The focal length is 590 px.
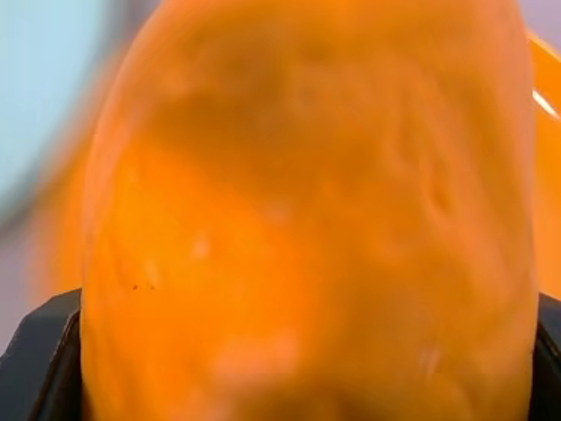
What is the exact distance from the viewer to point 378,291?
0.058 metres

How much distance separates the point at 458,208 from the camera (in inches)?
2.50

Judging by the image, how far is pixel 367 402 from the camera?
5.7cm

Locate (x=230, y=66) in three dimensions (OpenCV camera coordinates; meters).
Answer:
(-0.005, -0.015, 0.064)

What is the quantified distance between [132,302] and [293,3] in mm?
36

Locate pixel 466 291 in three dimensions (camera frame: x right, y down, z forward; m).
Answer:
(0.019, 0.008, 0.062)

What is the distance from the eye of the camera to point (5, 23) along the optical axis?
19.3 cm

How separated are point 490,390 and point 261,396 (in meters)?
0.026

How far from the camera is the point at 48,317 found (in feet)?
0.240

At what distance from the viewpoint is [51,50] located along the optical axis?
0.189m

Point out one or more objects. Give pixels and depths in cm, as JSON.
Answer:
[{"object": "yellow oval fruit", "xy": [302, 254], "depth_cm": 5.8}]

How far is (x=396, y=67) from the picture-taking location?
6.4 centimetres

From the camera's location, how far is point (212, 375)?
57 mm
